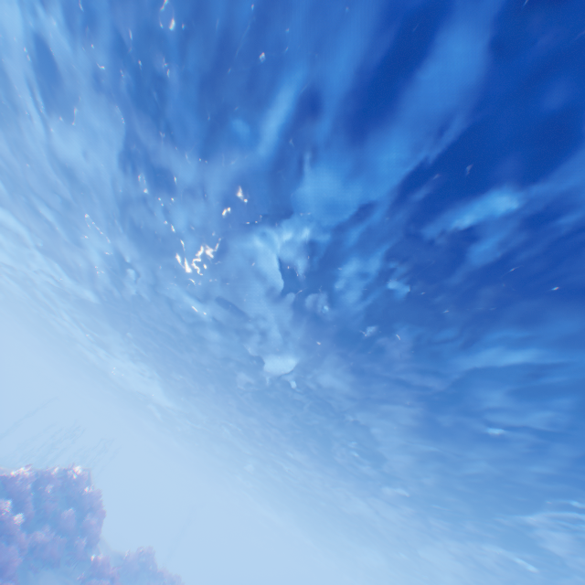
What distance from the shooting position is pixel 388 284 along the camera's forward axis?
9.40 metres

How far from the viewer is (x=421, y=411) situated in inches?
501

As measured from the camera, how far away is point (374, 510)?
23547 mm

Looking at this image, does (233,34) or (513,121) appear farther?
(233,34)

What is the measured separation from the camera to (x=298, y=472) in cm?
2634

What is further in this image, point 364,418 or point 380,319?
point 364,418

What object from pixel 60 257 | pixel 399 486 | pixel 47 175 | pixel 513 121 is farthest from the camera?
pixel 60 257

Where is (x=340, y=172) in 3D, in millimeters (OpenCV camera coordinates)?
(1289, -3228, 7855)

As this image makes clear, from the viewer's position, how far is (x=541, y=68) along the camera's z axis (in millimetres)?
5129

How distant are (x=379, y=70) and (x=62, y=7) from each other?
31.4ft

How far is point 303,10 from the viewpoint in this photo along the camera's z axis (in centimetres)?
611

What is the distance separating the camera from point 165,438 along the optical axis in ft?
156

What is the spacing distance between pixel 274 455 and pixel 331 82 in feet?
91.8

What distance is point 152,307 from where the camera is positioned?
18.6 m

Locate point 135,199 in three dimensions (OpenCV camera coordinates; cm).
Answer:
(-672, -398, 1255)

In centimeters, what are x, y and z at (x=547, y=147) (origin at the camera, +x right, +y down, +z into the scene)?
(500, -283, 572)

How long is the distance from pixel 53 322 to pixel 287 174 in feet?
121

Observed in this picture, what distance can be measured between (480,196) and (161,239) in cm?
1239

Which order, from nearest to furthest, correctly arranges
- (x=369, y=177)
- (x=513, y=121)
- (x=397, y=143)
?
(x=513, y=121) → (x=397, y=143) → (x=369, y=177)

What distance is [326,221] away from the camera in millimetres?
8984

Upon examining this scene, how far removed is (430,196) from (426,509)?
20.8 m

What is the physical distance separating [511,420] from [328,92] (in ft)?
40.6

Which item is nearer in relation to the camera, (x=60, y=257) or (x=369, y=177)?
(x=369, y=177)
